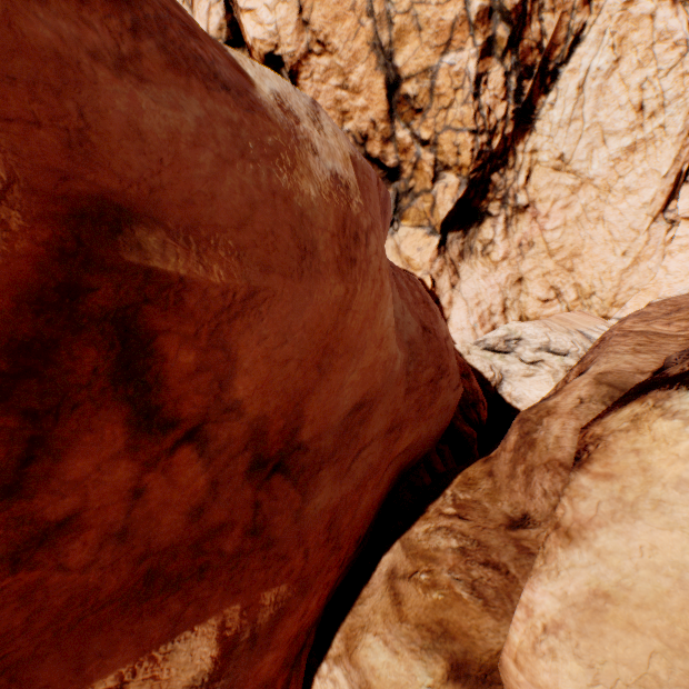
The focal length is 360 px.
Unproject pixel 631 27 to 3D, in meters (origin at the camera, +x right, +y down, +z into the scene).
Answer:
(15.08, -16.66, 18.56)

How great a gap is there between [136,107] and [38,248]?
880 millimetres

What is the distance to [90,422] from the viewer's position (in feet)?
6.40

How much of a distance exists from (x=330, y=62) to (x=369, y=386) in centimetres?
2120

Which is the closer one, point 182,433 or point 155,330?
point 155,330

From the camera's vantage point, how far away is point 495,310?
72.9ft

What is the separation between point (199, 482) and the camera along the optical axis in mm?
2959

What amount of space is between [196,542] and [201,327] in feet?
7.23

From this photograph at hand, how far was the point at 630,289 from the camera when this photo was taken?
2212cm

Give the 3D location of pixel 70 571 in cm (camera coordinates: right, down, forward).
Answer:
(-180, 150, 235)

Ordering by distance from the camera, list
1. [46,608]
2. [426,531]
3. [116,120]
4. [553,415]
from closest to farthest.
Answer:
1. [116,120]
2. [46,608]
3. [426,531]
4. [553,415]

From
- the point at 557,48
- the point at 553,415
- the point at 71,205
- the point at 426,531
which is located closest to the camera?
the point at 71,205

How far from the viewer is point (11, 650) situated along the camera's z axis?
8.01 ft

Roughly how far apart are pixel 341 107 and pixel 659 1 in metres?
17.1

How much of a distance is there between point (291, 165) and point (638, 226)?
86.0 ft

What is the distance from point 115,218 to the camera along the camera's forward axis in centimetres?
167

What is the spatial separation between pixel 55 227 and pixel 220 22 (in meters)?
28.6

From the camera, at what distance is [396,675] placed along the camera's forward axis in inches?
190

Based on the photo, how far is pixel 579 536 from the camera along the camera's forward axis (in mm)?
3185

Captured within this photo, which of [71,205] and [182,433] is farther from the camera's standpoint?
[182,433]

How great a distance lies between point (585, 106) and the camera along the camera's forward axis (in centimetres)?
1993

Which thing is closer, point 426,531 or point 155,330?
point 155,330

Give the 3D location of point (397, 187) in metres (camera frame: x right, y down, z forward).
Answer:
(3.29, -9.80, 22.07)
